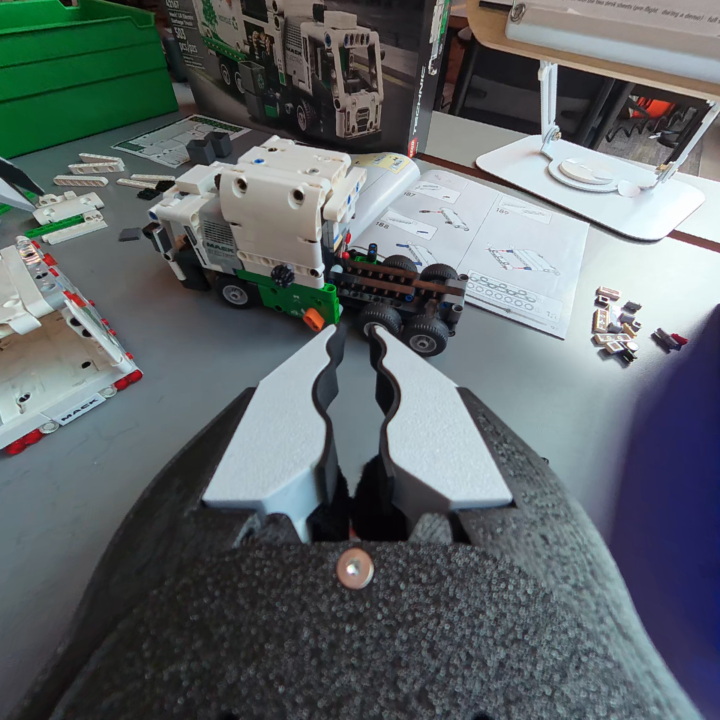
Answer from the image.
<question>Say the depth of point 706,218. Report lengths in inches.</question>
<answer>Roughly 12.8in from the viewpoint.</answer>
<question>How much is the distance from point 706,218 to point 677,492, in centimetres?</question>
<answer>Best guess: 34.2cm.</answer>
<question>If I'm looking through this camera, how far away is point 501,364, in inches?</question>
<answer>Approximately 8.3in.</answer>
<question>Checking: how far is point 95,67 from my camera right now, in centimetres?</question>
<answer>Around 38.1cm.</answer>
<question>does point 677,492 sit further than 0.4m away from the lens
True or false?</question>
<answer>False.</answer>
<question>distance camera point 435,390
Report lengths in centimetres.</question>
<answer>Roughly 9.4cm.</answer>
